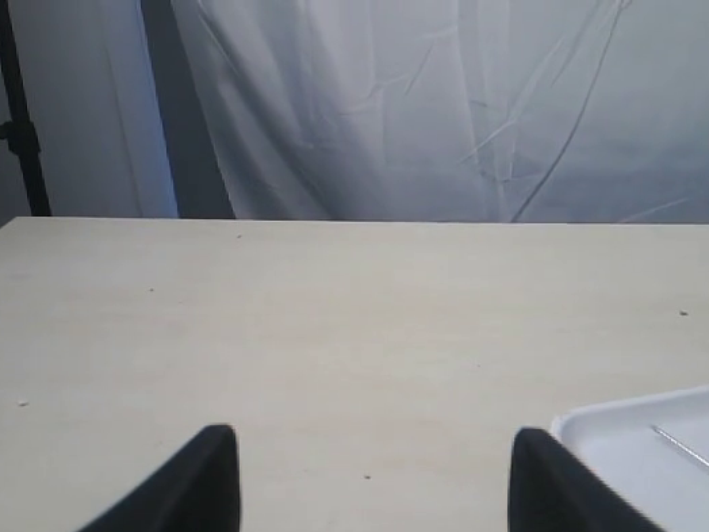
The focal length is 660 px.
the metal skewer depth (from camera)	400 millimetres
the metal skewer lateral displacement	right 166 millimetres
